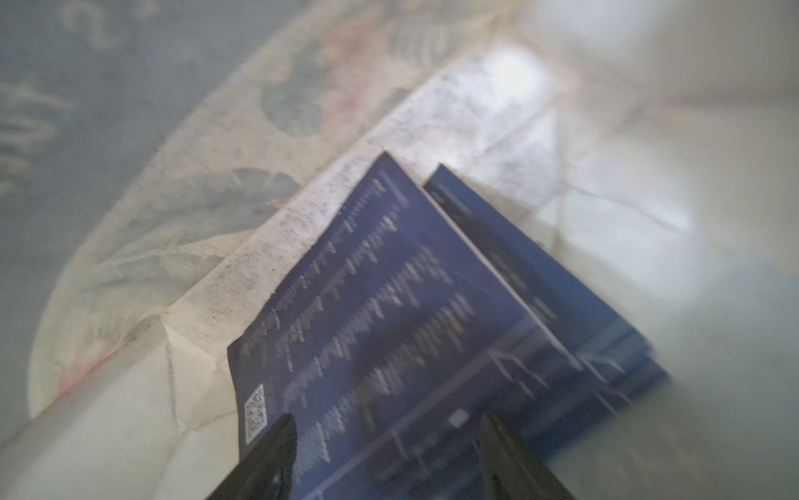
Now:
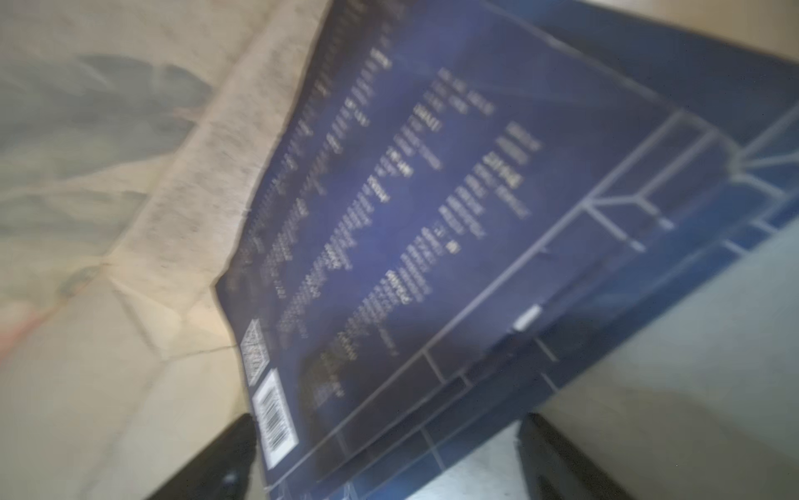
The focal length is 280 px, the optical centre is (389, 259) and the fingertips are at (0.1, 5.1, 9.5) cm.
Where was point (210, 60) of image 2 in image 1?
[305, 170]
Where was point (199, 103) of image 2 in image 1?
[286, 196]
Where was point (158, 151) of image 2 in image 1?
[246, 226]
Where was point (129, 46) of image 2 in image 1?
[263, 163]
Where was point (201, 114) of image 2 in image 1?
[284, 203]
